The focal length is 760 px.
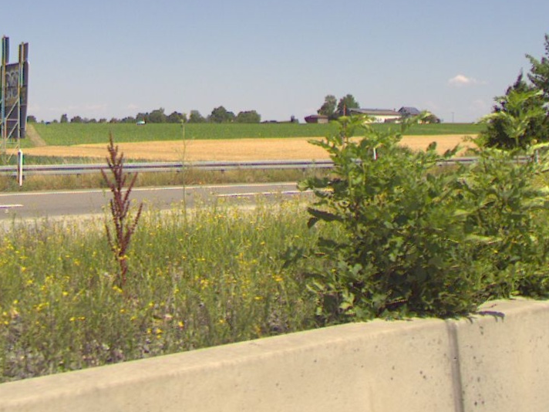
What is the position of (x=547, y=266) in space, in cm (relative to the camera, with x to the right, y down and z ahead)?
(105, 21, 341)

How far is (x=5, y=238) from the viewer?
13.4 ft

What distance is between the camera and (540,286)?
344 centimetres

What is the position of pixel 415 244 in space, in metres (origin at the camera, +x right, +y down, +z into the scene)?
(0.49, 0.13, 3.01)

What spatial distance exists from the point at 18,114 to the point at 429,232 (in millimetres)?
23329

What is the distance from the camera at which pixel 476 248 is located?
3.44 m

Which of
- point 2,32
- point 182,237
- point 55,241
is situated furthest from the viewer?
point 2,32

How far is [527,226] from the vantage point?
354 centimetres

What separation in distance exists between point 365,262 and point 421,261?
0.67 ft

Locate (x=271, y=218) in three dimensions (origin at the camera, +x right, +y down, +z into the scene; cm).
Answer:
(-3, 7, 444)

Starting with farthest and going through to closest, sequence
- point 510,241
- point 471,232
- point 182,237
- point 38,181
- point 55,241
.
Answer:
point 38,181, point 182,237, point 55,241, point 510,241, point 471,232

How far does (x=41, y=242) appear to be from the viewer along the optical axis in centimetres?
398

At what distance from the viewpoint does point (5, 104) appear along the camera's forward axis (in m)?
24.9

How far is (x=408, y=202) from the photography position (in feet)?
9.65

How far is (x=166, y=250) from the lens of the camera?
13.6 ft

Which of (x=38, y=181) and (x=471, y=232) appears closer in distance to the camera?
(x=471, y=232)

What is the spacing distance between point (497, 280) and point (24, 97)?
75.7 feet

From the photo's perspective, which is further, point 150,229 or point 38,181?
point 38,181

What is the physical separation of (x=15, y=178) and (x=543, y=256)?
69.8 feet

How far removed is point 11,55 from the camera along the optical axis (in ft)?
80.6

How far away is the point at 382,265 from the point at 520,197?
0.73 metres

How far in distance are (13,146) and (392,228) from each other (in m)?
23.4

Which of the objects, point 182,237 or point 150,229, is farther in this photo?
point 182,237
